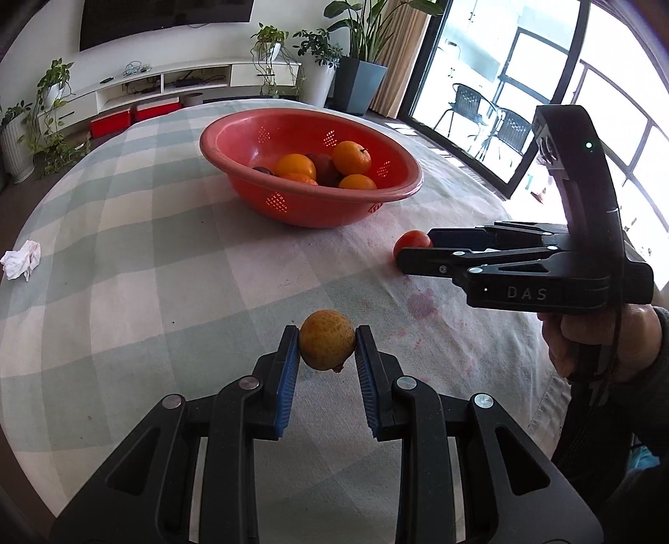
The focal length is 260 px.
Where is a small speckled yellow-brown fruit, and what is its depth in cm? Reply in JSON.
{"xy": [328, 344], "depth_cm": 10.4}
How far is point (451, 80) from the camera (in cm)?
185.4
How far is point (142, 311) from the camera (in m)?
0.13
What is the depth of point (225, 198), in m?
0.21
